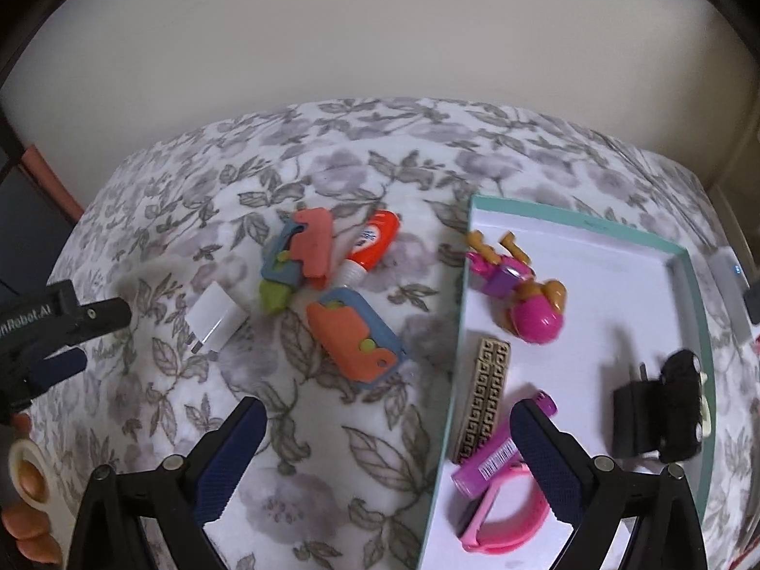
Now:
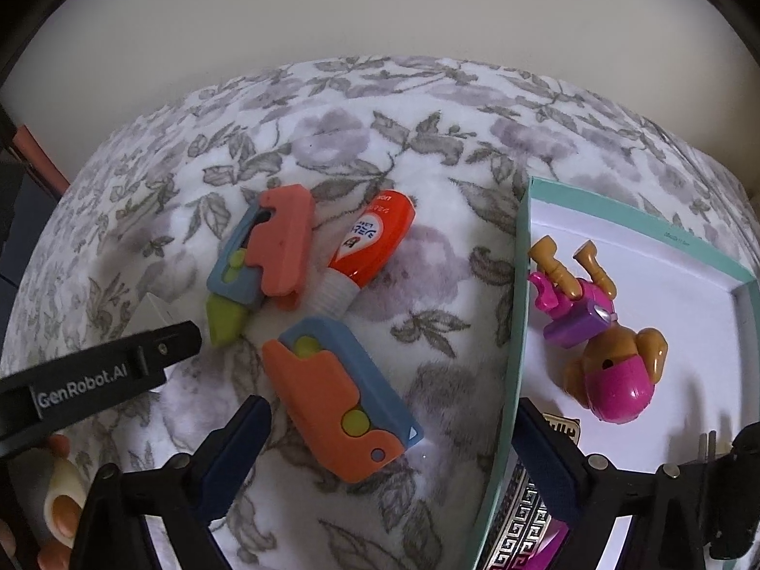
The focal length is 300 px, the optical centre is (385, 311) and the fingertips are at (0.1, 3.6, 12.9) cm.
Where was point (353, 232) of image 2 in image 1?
[361, 237]
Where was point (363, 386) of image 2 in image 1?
[372, 325]
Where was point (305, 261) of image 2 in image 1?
[329, 257]
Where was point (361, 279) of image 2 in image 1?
[367, 267]
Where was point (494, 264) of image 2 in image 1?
[454, 254]
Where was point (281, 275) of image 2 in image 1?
[317, 264]
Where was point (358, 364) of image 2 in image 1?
[368, 314]
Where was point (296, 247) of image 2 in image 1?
[324, 247]
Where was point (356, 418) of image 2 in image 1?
[368, 343]
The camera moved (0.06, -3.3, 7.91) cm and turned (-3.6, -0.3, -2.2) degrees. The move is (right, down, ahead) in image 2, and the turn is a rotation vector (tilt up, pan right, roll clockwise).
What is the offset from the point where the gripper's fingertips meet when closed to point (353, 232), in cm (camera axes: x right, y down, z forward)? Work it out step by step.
In image 1: (361, 237)
Lens distortion: small
Corrected for the turn = (361, 237) rotated by (3.6, 0.3, 2.2) degrees = (365, 216)
Disparity in y = 216 - 232 = -16 px
Pixels from centre = 216 - 311 = -95 px
Depth = (focal length * move down - pixels from centre * move ahead) / disparity = (300 * (-3.3) - (-95) * 7.91) / (-16) = (-990 - (-751.45)) / (-16) = -238.55 / (-16) = 14.9 cm
Right of the camera: about -1.6 cm
Down from the camera: about -4.1 cm
Offset = (right, down, depth) - fingertips = (-1.6, -4.1, 14.9) - (0.1, 3.6, 12.9) = (-1.7, -7.7, 2.0) cm
Between the fingers? no
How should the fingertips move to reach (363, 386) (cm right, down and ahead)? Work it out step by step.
In image 1: (372, 325)
Lens distortion: small
Corrected for the turn = (372, 325) rotated by (3.6, 0.3, 2.2) degrees = (373, 306)
Disparity in y = 306 - 386 = -80 px
Pixels from centre = 306 - 311 = -5 px
Depth = (focal length * move down - pixels from centre * move ahead) / disparity = (300 * (-3.3) - (-5) * 7.91) / (-80) = (-990 - (-39.55)) / (-80) = -950.45 / (-80) = 11.9 cm
Right of the camera = (x - centre x) * depth / focal length = (363 - 385) * 11.9 / 300 = -0.9 cm
Down from the camera = (y - centre y) * depth / focal length = (386 - 311) * 11.9 / 300 = 3.0 cm
Offset = (right, down, depth) - fingertips = (-0.9, 3.0, 11.9) - (0.1, 3.6, 12.9) = (-1.0, -0.6, -1.0) cm
Between the fingers? yes
